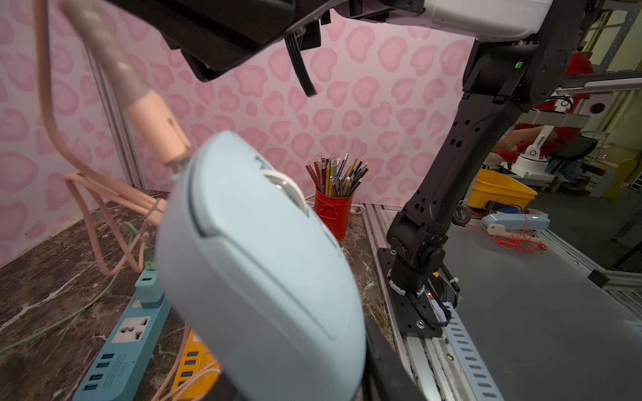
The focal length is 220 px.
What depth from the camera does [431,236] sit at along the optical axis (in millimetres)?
345

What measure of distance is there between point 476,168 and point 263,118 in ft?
1.75

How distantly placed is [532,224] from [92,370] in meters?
0.98

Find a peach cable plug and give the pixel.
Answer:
(153,128)

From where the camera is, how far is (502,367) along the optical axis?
0.34 meters

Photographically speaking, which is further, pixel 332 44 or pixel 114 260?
pixel 332 44

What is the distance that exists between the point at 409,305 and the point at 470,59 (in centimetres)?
37.1

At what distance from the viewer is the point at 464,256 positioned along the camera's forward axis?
1.830 ft

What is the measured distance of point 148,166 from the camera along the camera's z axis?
0.72m

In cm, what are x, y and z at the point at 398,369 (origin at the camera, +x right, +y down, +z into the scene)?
(2.5, 4.7, 6.5)

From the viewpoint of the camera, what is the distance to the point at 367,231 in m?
0.61

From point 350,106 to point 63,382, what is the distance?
705 millimetres

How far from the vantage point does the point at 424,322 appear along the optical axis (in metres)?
0.39

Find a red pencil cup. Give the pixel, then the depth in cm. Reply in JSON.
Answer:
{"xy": [331, 209], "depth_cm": 51.8}

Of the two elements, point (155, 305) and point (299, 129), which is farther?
point (299, 129)

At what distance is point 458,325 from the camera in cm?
39.8

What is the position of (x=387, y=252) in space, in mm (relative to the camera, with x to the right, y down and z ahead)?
(175, 118, 533)

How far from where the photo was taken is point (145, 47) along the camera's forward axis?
0.57 m

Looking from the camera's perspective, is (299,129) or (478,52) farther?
(299,129)
